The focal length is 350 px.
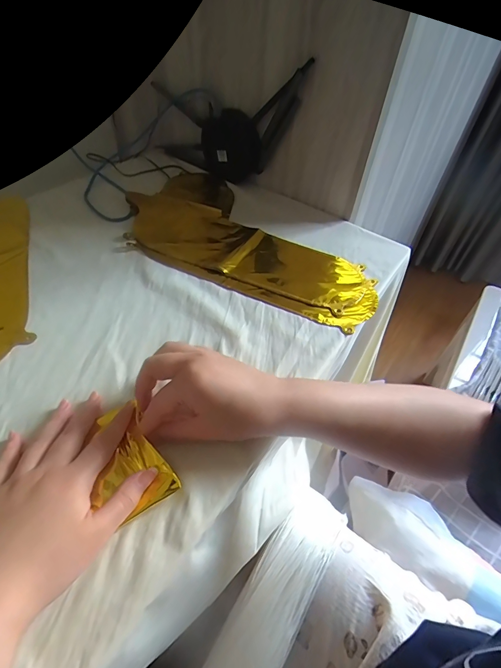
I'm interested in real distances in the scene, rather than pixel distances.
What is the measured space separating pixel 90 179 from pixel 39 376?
1.374 feet

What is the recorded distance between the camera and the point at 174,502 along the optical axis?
0.287 m

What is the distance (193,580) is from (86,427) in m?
0.153

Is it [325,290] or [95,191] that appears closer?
[325,290]

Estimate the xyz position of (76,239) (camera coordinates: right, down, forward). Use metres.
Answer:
(-0.254, -0.138, 0.516)

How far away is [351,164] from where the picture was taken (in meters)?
0.547

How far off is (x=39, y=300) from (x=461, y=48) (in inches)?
33.37

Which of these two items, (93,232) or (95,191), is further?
(95,191)

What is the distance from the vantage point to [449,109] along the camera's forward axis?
2.593 feet

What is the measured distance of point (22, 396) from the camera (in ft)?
1.137

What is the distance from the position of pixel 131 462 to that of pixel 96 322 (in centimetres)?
18.5

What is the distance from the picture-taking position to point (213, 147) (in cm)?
64.2

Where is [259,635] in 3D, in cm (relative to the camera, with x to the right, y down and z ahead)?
(1.0, 32.4, 38.0)

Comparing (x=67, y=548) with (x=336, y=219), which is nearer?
(x=67, y=548)

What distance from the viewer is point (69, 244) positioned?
1.658 ft

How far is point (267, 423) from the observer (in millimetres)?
293

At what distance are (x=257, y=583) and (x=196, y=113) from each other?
0.727m

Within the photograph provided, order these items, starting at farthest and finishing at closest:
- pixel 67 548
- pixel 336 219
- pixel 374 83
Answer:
pixel 336 219 → pixel 374 83 → pixel 67 548

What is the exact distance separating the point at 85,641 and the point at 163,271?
38.2 centimetres

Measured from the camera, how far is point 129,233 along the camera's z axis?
1.749 ft

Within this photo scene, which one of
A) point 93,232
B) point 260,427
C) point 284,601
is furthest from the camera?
point 93,232

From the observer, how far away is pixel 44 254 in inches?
19.16

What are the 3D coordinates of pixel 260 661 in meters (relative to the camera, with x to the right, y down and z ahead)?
(0.010, 0.341, 0.368)
